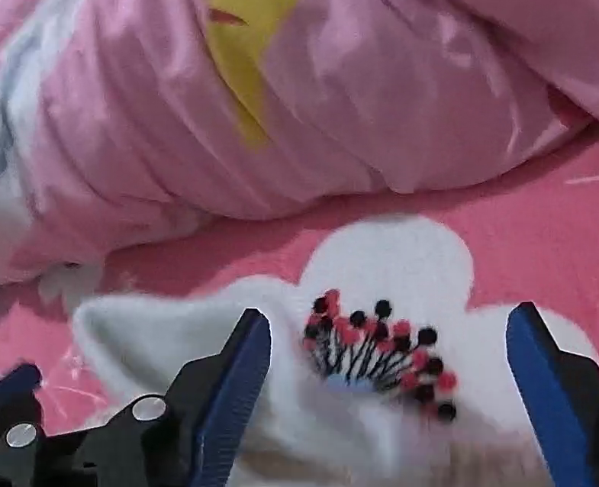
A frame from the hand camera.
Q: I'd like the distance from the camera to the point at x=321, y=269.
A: Around 0.28m.
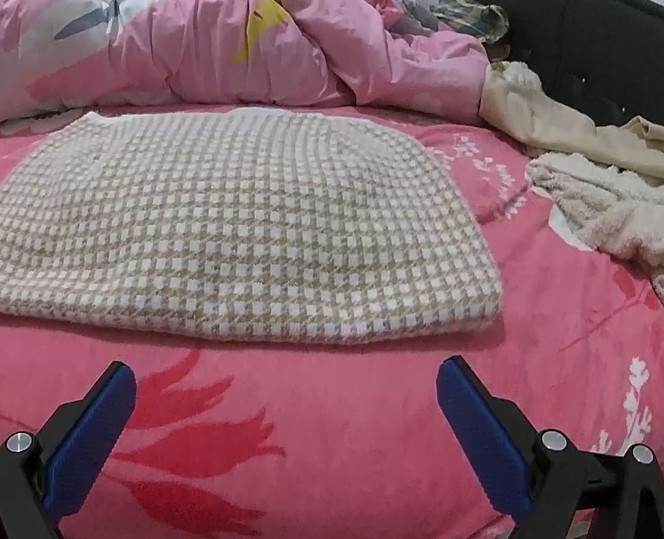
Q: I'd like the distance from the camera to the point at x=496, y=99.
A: Around 0.55m.
